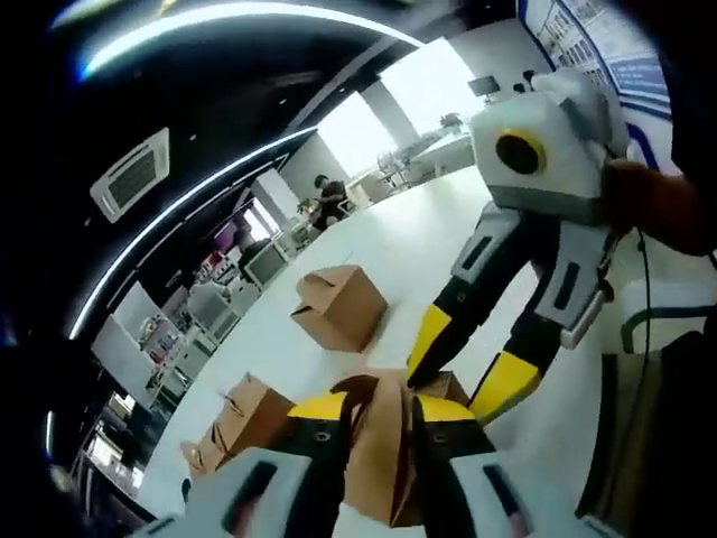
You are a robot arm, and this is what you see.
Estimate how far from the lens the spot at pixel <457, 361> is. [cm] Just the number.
22.3
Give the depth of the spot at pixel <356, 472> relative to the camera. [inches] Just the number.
4.0
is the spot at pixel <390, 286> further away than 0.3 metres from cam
yes
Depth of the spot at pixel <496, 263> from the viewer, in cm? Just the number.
12.3
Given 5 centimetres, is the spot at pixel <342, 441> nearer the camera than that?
no
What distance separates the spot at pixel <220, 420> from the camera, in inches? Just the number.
8.4
